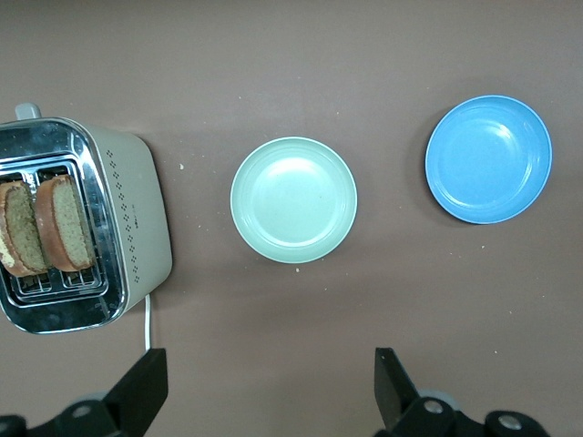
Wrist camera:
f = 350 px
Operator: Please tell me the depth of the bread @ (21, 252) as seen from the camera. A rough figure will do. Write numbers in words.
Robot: three hundred seventy millimetres
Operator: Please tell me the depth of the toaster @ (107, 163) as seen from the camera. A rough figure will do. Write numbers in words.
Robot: four hundred thirteen millimetres
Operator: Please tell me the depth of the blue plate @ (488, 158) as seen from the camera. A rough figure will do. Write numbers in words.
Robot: five hundred fifty-eight millimetres
